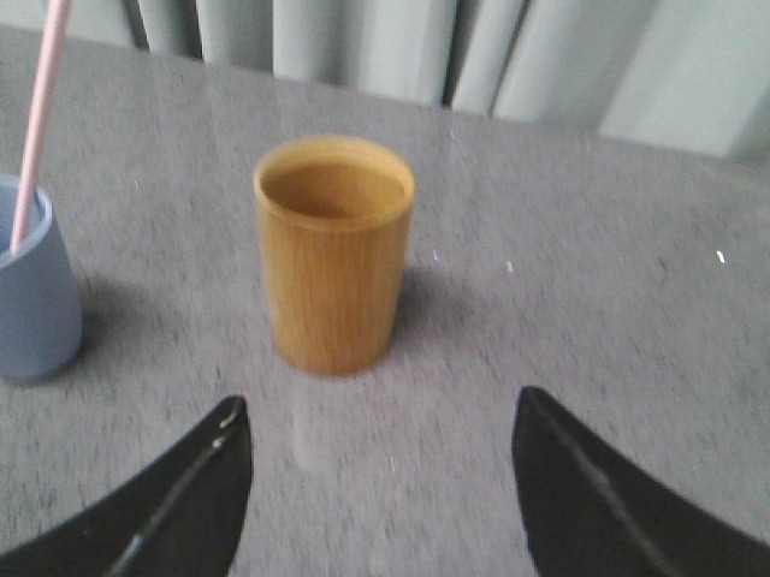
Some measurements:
the pale pink chopstick separation from fingertips: 253 mm
the blue cup distance (gripper tips): 271 mm
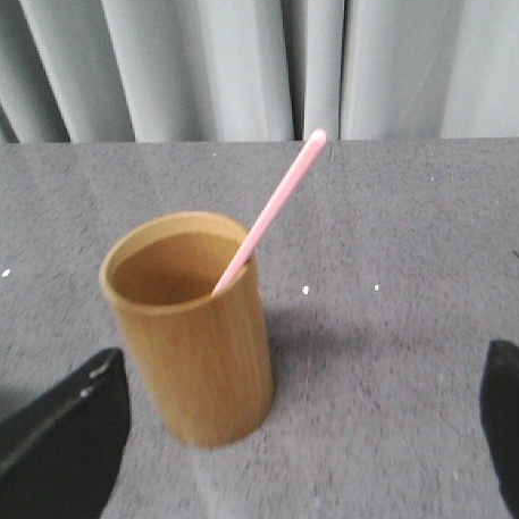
the pale pink chopstick separation from fingertips: 140 mm
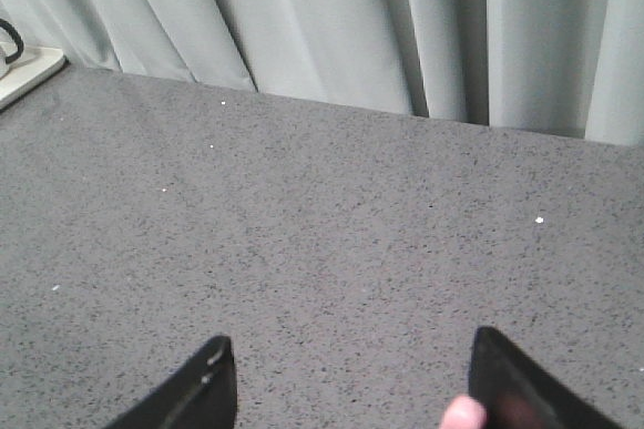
the pale pink chopstick separation from fingertips: 24 mm
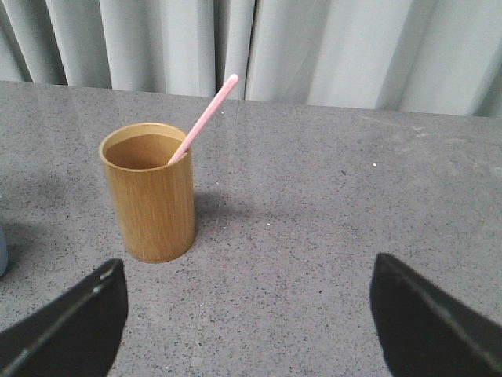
the pale pink chopstick separation from fingertips: 215 mm
